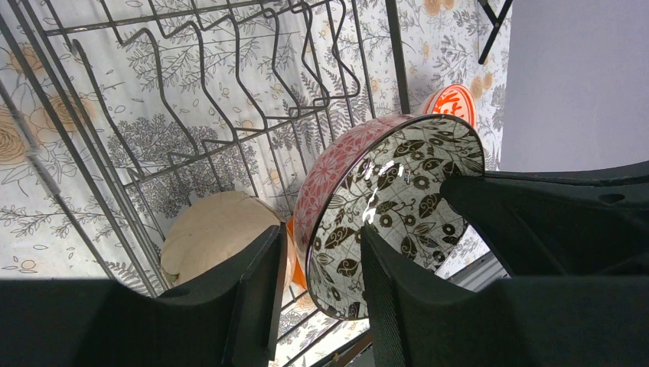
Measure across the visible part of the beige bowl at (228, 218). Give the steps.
Physical span ≈ 9.2 cm
Edges: (161, 262), (260, 200)
Apparent span = √((260 - 161)² + (262 - 200)²) = 117 px
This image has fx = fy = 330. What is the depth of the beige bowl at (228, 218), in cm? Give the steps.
Depth = focal length · physical span / apparent span = 330 · 9.2 / 117 = 25.9 cm
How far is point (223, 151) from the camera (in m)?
0.32
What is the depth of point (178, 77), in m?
0.28
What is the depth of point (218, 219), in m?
0.26
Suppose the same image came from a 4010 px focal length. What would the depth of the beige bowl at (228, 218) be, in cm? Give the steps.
Depth = focal length · physical span / apparent span = 4010 · 9.2 / 117 = 315.3 cm
